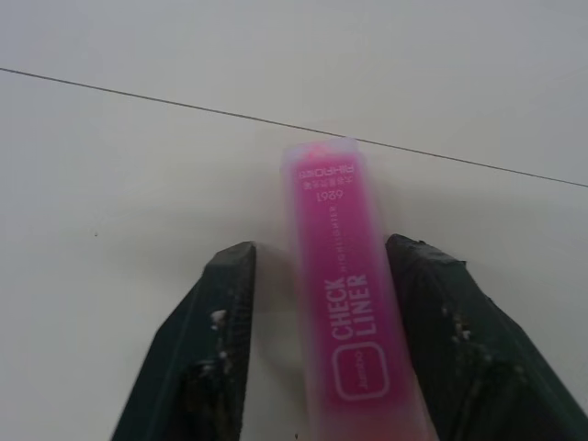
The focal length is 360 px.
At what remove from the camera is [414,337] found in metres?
0.08

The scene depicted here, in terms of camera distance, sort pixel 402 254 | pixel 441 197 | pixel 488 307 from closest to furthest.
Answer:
1. pixel 488 307
2. pixel 402 254
3. pixel 441 197

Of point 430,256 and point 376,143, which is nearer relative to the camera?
point 430,256

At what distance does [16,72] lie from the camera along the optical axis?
130 mm

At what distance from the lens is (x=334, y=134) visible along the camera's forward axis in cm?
11.5

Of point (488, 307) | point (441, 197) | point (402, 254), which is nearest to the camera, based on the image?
point (488, 307)

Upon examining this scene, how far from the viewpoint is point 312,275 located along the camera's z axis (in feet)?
0.29

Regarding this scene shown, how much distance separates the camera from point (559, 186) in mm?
111

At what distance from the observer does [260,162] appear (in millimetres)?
112

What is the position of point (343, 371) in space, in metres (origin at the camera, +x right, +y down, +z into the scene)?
(0.011, 0.032, 0.078)

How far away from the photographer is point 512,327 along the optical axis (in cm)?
6.4

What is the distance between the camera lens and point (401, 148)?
0.12 meters

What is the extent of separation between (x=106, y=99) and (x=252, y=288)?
0.284 ft

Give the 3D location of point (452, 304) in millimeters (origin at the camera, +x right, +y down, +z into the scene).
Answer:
(28, 15, 65)

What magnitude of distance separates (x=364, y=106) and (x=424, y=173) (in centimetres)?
3.0

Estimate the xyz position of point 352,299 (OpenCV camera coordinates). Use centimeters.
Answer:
(1.3, 1.8, 8.4)

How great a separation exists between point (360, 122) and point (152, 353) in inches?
3.55

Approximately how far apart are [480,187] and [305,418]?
3.24 inches

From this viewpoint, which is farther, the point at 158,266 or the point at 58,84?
the point at 58,84

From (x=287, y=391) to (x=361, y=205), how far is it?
0.163 feet

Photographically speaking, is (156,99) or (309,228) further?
(156,99)

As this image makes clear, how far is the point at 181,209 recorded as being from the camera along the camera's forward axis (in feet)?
0.35

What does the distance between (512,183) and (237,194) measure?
84 millimetres
